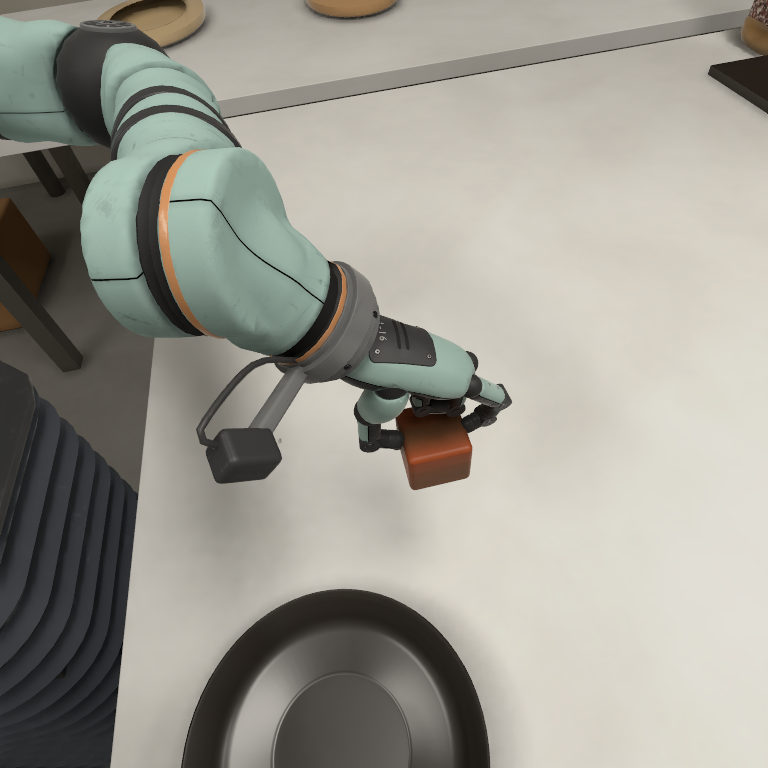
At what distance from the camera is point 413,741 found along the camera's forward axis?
397mm

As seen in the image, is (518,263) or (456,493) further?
(518,263)

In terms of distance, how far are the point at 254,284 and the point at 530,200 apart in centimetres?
73.8

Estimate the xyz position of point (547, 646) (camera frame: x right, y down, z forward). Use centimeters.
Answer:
(13.9, 22.3, 43.8)

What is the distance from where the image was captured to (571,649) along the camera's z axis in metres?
0.435

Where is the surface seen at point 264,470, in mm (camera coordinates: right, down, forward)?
(-51, 37, 219)

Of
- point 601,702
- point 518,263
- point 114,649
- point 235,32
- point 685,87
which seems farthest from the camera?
point 235,32

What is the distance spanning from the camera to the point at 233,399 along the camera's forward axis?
63.2 centimetres

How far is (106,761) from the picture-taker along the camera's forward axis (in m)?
0.807

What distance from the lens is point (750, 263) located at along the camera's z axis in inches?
27.82

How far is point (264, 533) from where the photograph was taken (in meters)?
0.521

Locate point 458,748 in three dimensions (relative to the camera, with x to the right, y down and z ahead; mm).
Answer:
(55, 271, 384)

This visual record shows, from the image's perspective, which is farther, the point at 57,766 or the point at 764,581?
the point at 57,766

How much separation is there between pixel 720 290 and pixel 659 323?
10.9cm

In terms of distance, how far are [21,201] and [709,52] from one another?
2831 mm

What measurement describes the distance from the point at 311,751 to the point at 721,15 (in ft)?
5.608

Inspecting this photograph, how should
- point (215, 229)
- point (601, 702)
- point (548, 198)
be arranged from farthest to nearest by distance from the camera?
1. point (548, 198)
2. point (601, 702)
3. point (215, 229)

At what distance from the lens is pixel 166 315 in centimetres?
20.5

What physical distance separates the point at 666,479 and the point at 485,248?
412 millimetres

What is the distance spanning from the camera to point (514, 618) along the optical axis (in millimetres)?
453

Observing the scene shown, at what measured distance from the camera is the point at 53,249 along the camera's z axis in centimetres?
223.0

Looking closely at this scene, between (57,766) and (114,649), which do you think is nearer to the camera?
(114,649)

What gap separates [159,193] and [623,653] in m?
0.473
